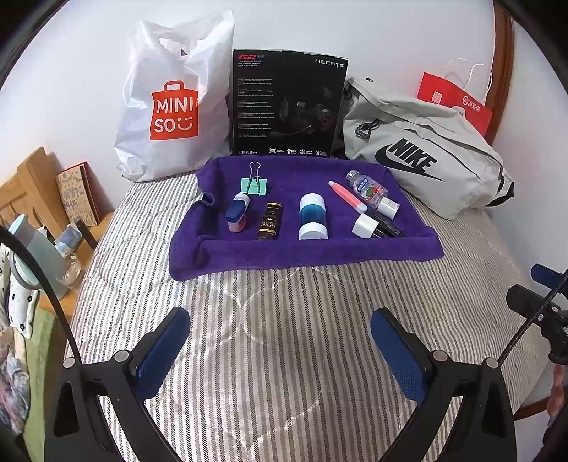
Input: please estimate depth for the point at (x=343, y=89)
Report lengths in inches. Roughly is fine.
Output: 14
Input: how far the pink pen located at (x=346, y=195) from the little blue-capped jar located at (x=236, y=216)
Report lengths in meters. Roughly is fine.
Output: 0.19
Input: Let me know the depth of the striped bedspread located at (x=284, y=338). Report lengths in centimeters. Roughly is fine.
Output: 21
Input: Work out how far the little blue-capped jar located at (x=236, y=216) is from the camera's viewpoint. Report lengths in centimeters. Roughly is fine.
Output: 27
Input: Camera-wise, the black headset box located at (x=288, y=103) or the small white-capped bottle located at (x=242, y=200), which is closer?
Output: small white-capped bottle
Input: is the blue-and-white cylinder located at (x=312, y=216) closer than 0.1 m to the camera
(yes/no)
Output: no
